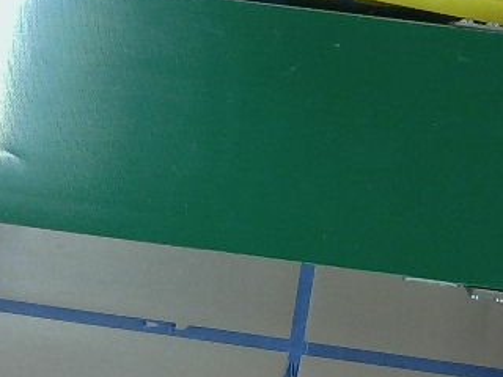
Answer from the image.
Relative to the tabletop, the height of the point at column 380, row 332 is 0.0cm.
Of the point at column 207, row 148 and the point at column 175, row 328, the point at column 175, row 328 is lower.
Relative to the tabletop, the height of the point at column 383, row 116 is 7.0cm.
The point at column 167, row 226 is 7.1cm above the tabletop.
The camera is 49.6cm above the tabletop.
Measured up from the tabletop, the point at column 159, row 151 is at 7.0cm.
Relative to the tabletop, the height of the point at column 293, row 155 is 7.0cm.
